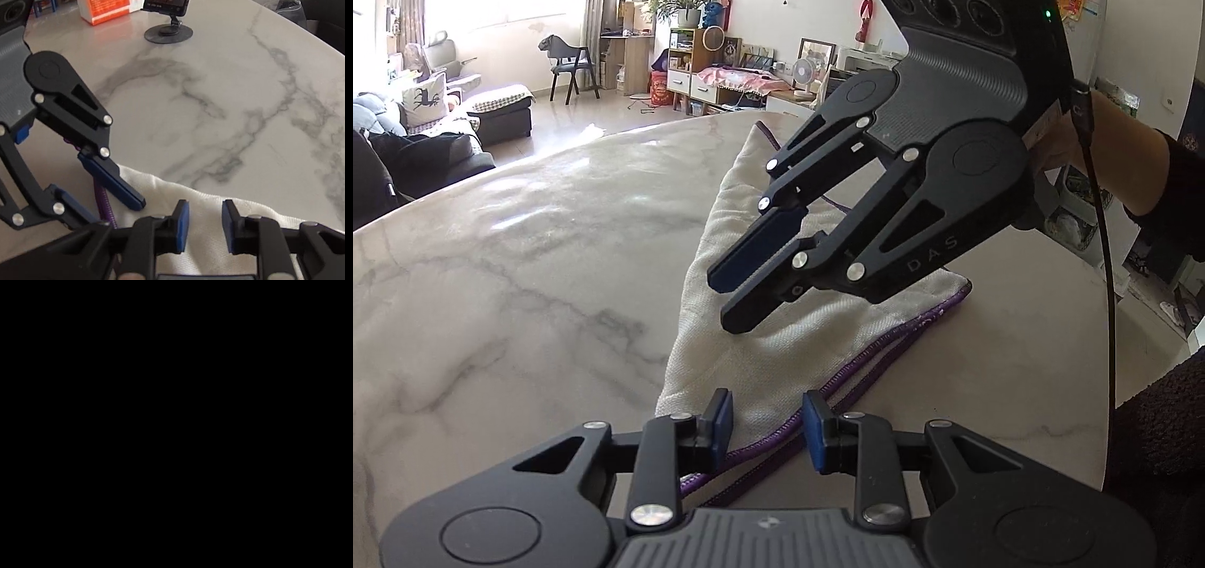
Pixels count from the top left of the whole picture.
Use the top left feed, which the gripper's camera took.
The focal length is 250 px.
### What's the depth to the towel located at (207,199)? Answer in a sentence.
In camera coordinates, the towel located at (207,199) has a depth of 0.183 m.

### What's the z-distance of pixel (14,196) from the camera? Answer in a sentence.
The camera is separated from pixel (14,196) by 0.212 m.

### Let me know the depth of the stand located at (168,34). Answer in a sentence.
In camera coordinates, the stand located at (168,34) has a depth of 0.404 m.

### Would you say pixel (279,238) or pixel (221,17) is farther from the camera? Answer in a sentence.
Of pixel (279,238) and pixel (221,17), the one sitting further away is pixel (221,17).

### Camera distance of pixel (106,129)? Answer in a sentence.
From where the picture was taken, pixel (106,129) is about 0.197 m away.

